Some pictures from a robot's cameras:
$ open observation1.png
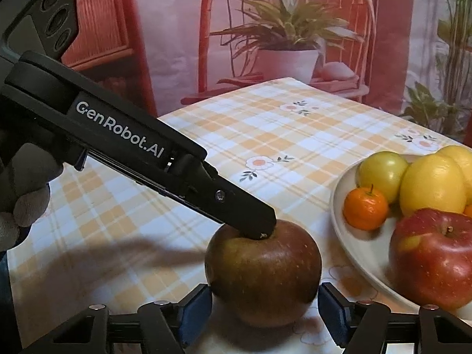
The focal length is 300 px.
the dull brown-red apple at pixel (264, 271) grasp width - 5.5 centimetres
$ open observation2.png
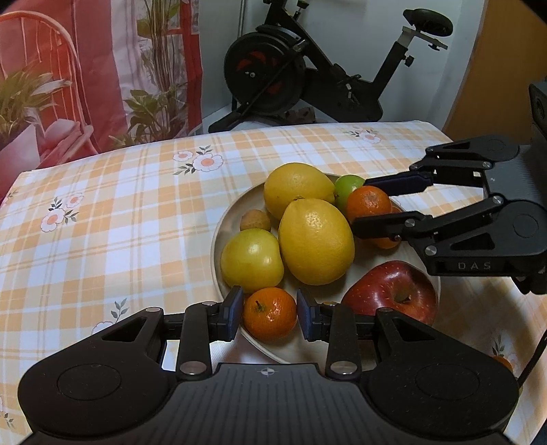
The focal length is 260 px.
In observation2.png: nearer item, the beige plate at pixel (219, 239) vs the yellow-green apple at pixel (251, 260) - the yellow-green apple
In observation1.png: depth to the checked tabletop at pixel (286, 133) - 37.2 centimetres
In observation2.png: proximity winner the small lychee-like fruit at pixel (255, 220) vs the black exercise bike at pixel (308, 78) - the small lychee-like fruit
